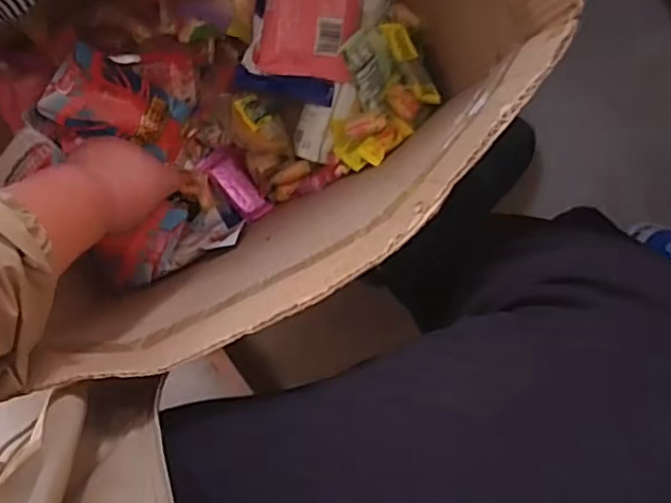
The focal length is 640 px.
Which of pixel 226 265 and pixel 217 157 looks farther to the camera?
pixel 217 157

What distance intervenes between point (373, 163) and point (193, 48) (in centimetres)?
26.8

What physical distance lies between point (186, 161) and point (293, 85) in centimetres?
16.3

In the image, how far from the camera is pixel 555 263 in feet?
1.186

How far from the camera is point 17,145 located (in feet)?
1.772

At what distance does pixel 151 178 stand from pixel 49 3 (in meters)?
0.317

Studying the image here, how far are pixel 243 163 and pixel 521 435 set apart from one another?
491 millimetres

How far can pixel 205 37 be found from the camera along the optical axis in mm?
721

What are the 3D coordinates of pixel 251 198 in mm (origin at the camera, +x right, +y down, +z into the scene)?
(-99, -62, 741)

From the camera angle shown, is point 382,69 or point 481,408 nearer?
point 481,408

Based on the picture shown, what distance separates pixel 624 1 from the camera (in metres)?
0.775

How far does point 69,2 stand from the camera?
0.687 meters

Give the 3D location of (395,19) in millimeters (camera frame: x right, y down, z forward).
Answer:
(63, -246, 672)

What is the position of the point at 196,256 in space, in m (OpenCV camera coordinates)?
(-0.148, 0.006, 0.665)

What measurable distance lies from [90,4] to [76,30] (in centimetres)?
3.5

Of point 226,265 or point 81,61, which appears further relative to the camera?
point 81,61

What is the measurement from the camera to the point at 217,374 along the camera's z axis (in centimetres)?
76.2

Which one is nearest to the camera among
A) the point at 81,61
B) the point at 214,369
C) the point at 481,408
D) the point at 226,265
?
the point at 481,408

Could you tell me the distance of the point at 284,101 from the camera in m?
0.730

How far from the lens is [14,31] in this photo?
0.685m

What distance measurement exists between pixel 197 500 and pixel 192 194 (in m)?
0.433

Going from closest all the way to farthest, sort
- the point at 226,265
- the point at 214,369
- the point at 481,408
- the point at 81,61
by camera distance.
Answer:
1. the point at 481,408
2. the point at 226,265
3. the point at 81,61
4. the point at 214,369

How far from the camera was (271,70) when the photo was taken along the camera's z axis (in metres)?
0.662
